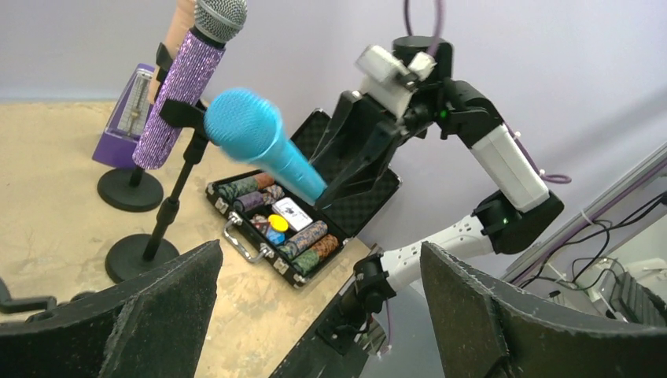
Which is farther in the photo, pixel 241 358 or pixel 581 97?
pixel 581 97

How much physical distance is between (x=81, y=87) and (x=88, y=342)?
0.91 metres

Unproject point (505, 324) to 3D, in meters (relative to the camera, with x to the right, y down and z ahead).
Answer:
(0.037, 0.030, 0.075)

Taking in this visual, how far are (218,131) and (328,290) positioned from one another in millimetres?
580

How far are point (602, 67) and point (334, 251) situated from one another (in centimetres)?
67.2

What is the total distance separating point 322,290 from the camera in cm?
73.5

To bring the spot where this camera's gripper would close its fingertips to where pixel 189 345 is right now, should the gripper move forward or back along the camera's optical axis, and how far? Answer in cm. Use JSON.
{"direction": "back", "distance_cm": 3.4}

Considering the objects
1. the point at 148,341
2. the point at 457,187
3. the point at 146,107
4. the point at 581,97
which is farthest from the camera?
the point at 457,187

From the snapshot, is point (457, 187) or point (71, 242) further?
point (457, 187)

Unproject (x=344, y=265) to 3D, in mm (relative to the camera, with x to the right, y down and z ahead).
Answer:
(13, 183, 839)

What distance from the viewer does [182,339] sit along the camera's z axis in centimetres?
10.9

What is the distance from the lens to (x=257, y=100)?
234mm

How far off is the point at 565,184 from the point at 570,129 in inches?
4.69

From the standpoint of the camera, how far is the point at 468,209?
0.84 m

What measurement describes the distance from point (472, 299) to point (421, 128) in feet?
1.23

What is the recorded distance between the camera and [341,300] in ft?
2.31

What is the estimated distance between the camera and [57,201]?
0.55m

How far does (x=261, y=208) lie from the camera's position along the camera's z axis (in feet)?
2.58

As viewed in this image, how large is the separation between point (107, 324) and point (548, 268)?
90.5 cm

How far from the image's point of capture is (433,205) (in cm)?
88.0

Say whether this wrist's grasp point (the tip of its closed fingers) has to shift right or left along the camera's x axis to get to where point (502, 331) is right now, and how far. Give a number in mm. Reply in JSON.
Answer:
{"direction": "right", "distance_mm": 45}

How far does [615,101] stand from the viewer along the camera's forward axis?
663mm

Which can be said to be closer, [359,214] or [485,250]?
[485,250]

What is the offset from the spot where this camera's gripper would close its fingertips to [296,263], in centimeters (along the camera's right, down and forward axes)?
(-7.9, 12.1, 54.0)

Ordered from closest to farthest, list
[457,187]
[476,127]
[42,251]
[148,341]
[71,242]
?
[148,341]
[476,127]
[42,251]
[71,242]
[457,187]

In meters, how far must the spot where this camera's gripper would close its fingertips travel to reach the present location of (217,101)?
0.14

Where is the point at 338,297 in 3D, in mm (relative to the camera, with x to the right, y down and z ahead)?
(-1, 231, 742)
